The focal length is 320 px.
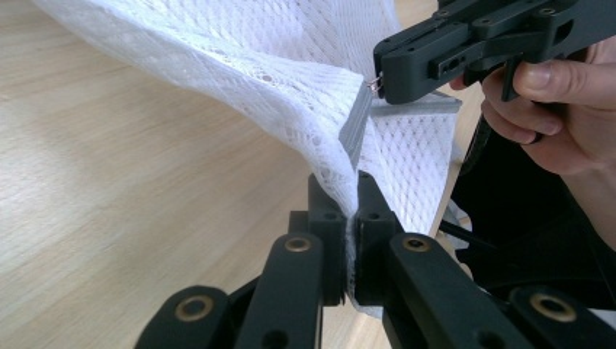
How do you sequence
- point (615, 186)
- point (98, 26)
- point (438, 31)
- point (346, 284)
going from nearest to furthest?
point (346, 284) < point (98, 26) < point (438, 31) < point (615, 186)

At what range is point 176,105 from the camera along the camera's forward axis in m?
0.132

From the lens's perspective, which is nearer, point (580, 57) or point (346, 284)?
point (346, 284)

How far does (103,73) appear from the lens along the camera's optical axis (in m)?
0.115

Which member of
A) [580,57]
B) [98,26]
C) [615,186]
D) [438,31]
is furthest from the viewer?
[615,186]

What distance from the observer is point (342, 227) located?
0.079 metres

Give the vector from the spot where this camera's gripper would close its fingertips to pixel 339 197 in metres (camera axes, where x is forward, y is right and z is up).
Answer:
(-0.025, -0.001, 0.001)

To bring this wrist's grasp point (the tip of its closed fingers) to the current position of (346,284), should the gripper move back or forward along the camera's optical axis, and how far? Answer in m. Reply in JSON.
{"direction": "back", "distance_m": 0.030}

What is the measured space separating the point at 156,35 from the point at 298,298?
0.079 metres

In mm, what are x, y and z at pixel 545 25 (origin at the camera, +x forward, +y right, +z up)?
(123, 94, 59)

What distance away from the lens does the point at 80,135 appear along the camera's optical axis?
0.105 meters

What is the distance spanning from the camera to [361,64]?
0.747 feet

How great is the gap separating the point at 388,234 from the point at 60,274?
95 millimetres

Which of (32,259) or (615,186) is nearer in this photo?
(32,259)

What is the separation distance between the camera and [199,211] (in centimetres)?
12.7

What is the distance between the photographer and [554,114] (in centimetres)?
18.1

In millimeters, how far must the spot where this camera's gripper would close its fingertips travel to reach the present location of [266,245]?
49

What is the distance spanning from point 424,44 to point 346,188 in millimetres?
76

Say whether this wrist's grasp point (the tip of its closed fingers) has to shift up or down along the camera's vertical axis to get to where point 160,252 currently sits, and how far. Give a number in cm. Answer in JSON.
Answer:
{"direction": "down", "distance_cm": 2.0}

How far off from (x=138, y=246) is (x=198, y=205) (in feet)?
0.087

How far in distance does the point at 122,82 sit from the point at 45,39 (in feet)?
0.081

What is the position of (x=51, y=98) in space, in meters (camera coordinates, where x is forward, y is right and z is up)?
(0.102, -0.084, 0.025)

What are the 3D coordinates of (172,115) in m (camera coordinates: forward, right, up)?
(0.129, -0.056, 0.024)

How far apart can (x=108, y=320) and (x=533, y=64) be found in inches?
7.76

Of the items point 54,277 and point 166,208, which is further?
point 166,208

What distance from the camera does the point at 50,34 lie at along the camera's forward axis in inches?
4.19

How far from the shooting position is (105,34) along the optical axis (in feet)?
0.351
